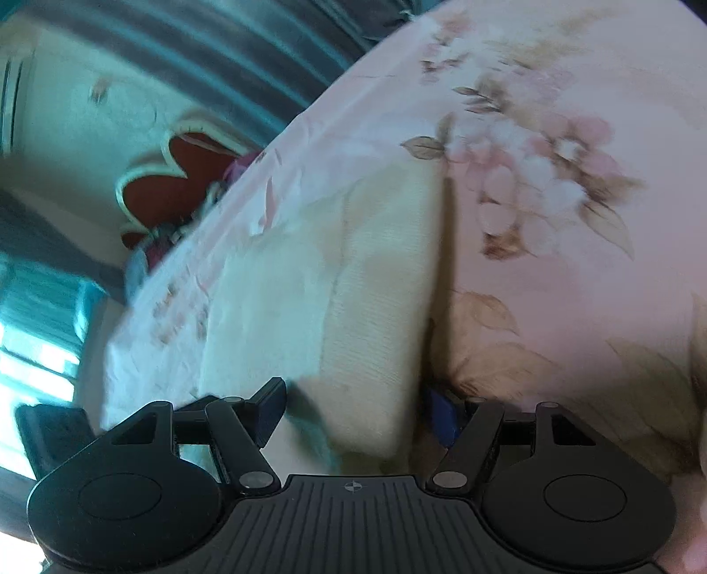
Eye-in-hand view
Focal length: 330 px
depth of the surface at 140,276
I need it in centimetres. 175.9 centimetres
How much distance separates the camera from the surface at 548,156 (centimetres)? 13.5 centimetres
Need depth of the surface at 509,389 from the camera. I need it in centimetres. 12.1 centimetres
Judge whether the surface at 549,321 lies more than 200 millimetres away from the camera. no
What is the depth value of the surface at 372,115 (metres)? 0.268 metres
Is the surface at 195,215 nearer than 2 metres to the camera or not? yes
